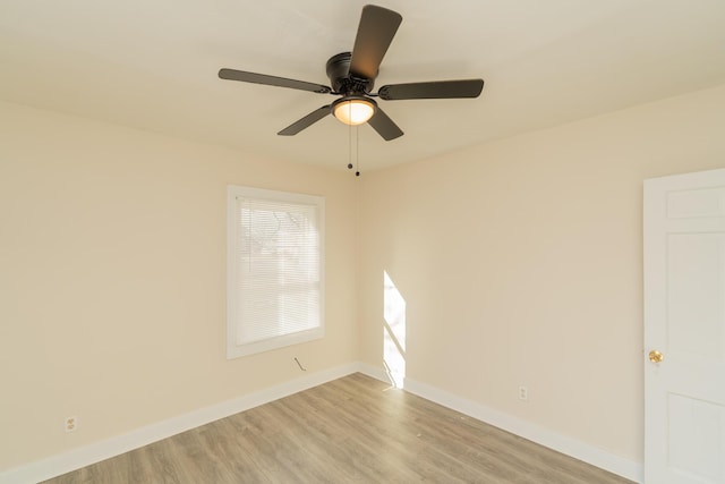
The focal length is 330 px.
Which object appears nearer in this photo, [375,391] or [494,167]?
[494,167]

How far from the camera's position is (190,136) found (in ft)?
9.93

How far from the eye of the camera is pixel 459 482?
7.73ft

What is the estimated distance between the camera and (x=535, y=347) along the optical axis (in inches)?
114

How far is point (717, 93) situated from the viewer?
211 centimetres

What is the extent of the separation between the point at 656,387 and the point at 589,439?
2.24 feet

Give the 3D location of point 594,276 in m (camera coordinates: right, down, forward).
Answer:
(1.80, 0.26, 2.58)

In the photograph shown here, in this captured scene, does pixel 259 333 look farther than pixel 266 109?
Yes

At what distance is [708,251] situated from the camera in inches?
81.2

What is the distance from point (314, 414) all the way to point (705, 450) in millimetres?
2916

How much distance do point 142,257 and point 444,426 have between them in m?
3.09

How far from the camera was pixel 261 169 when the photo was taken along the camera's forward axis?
3609 millimetres

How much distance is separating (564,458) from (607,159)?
7.67ft

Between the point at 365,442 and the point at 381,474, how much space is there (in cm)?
41

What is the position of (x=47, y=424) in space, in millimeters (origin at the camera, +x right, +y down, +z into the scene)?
(-2292, 1325, 2418)

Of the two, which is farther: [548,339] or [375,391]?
[375,391]

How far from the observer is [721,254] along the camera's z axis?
6.64ft

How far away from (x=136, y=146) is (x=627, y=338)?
4.15m

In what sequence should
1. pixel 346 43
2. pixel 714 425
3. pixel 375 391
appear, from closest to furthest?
pixel 346 43 → pixel 714 425 → pixel 375 391

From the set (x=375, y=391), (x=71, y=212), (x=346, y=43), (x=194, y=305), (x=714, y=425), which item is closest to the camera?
(x=346, y=43)

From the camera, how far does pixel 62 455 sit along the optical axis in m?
2.45

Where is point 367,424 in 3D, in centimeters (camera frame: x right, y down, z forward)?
(5, 171, 312)

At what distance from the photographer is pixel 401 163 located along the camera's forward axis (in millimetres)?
3971
